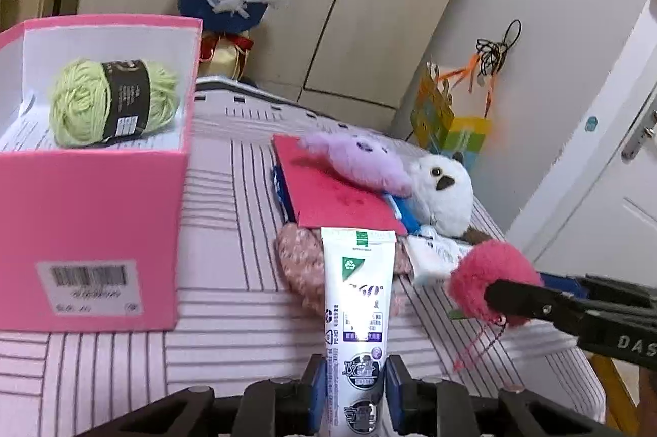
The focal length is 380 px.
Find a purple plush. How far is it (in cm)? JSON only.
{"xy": [361, 159], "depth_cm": 30.9}
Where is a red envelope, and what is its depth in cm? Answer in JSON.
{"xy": [324, 200], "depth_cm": 29.7}
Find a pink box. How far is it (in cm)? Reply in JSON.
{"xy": [58, 238], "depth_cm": 11.8}
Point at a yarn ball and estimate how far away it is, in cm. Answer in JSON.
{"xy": [492, 262], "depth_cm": 21.3}
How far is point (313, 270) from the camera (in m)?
0.24
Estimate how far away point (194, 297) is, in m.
0.22
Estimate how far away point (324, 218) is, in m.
0.28
